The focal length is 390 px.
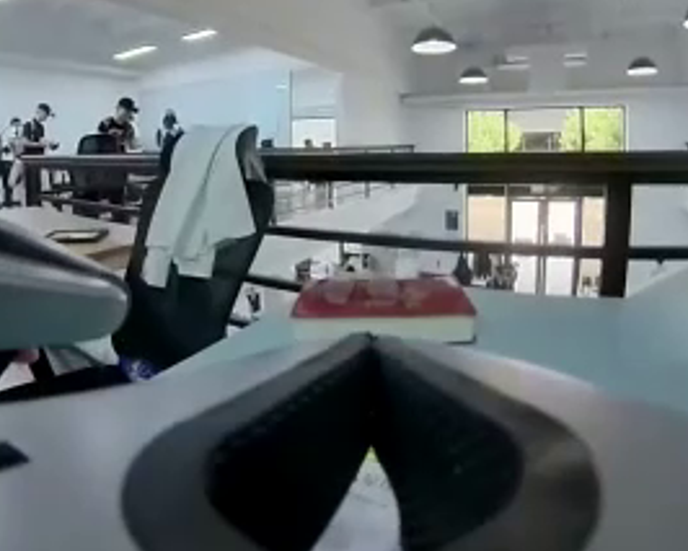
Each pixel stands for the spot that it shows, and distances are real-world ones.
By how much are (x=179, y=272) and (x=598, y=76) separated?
6.097 meters

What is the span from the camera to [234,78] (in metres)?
5.062

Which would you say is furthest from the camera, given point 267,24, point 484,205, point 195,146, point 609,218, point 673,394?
point 484,205

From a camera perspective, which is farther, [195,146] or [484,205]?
[484,205]

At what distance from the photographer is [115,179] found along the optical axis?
284.8cm

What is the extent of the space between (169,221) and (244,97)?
486.0 cm

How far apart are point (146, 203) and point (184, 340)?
0.442m

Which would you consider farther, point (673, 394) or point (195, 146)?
point (195, 146)

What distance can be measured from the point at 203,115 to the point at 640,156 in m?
5.702

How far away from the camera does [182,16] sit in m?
2.663

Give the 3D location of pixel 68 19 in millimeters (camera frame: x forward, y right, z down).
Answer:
(4170, -4055, -3254)

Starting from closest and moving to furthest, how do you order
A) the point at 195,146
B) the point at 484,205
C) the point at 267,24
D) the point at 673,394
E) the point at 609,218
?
the point at 673,394 < the point at 609,218 < the point at 195,146 < the point at 267,24 < the point at 484,205

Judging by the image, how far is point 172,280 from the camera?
99.4 centimetres

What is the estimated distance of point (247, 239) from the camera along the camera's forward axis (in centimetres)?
89.2

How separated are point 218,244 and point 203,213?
3.45 inches

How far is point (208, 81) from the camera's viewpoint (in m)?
5.145

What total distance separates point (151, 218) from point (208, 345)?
41.4 centimetres

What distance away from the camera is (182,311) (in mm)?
978

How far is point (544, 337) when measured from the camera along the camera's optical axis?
56.6 cm

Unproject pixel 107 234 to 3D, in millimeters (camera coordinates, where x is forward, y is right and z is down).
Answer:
(1279, -817, -103)

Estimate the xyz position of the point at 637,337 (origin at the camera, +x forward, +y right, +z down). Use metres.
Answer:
(0.517, 0.432, 0.120)

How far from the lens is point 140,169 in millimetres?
1464

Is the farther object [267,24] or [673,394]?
[267,24]
